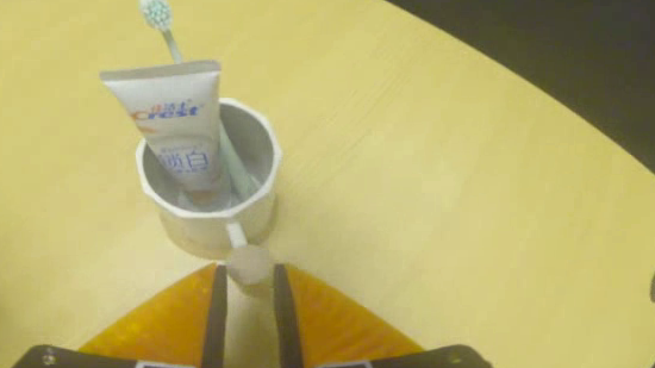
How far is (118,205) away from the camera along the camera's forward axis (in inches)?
11.78

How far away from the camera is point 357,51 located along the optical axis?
437 mm

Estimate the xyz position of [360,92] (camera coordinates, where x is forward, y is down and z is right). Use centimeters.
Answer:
(41.4, -11.3, 3.8)

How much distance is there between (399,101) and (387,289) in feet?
0.756

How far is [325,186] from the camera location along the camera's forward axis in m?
0.363

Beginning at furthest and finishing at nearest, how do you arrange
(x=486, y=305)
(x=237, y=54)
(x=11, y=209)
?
(x=237, y=54)
(x=486, y=305)
(x=11, y=209)

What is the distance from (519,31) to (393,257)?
36.3cm

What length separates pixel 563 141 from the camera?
45.0 cm

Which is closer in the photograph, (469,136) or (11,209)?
(11,209)

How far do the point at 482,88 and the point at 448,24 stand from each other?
5.09 inches

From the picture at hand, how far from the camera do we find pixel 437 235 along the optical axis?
0.364 meters

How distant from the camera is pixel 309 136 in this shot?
378mm

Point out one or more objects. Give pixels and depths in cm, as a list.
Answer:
- table (441, 137): 41.2 cm

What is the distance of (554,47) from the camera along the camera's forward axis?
0.416 meters

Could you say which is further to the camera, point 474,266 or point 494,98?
point 494,98

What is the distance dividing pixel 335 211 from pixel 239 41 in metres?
0.247

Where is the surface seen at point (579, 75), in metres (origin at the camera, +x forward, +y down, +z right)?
(0.422, -0.134, 0.352)

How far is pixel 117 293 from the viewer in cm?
27.3
